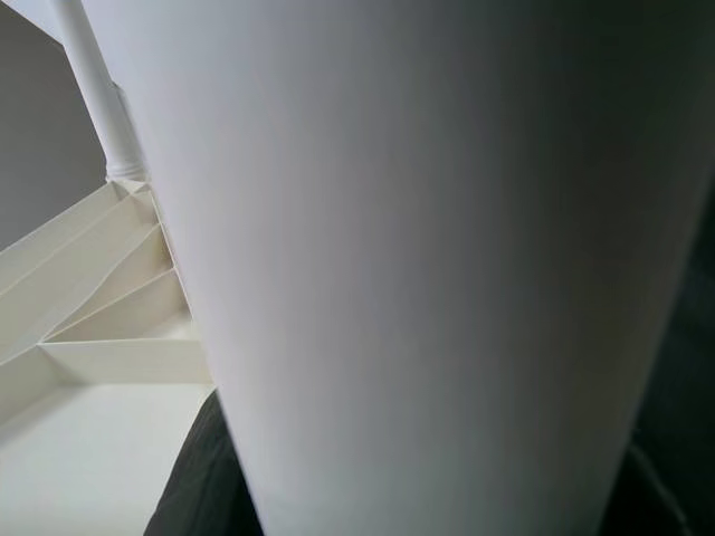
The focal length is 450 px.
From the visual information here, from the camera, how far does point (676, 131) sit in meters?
0.05

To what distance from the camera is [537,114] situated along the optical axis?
45 mm

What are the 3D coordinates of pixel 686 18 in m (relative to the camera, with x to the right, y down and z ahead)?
(0.029, -0.021, 0.040)

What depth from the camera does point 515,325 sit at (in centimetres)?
5.4

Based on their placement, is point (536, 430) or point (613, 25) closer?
point (613, 25)

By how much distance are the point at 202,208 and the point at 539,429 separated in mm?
52

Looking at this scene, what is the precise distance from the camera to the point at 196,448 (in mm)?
65

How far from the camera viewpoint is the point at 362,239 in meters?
0.05

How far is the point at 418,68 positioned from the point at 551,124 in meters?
0.01

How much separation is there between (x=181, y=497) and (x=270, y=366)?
0.02 m

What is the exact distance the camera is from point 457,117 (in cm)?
4.5

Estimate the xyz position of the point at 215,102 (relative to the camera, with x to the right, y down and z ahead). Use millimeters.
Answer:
(-16, -17, 50)

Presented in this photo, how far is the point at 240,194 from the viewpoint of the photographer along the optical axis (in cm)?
5.3

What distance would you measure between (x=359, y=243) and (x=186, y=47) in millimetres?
28

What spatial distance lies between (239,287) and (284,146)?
19 millimetres

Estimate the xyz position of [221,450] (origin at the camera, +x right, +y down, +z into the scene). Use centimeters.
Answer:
(-2.0, 2.7, 6.4)

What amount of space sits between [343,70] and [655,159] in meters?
0.04

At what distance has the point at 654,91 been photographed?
0.04 meters

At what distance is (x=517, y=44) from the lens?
43mm
